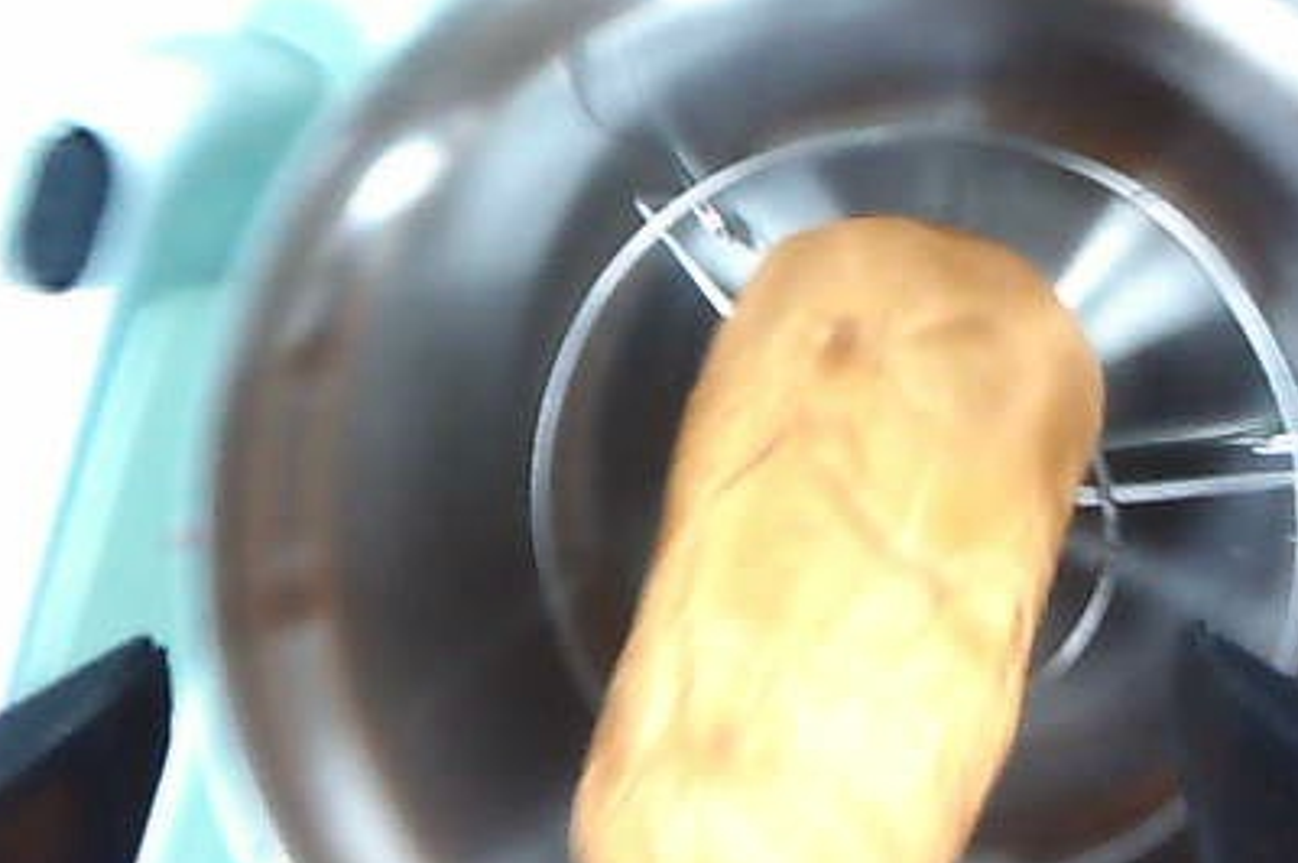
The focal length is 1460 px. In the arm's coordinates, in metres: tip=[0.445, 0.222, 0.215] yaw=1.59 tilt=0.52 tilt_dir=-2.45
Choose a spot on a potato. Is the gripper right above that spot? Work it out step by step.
Potato: pixel (806, 731)
Spot straight below the gripper: (800, 607)
Error right in the image ≈ 0.001 m
Error up in the image ≈ -0.014 m
Image right, in the arm's axes = (cos(yaw), sin(yaw)) = (cos(1.59), sin(1.59)) = (-0.019, 1.000)
Image up, in the arm's axes = (-sin(yaw), cos(yaw)) = (-1.000, -0.019)
Move = error right × image right + error up × image up = 0.001 × (-0.019, 1.000) + (-0.014) × (-1.000, -0.019) = (0.014, 0.001) m
New position = tip + move = (0.445, 0.222) + (0.014, 0.001) = (0.459, 0.223) m
Length of the move = √(0.014² + 0.001²) = 0.014 m
Lined up (within 0.02 m)? 0.014 < 0.02, so yes
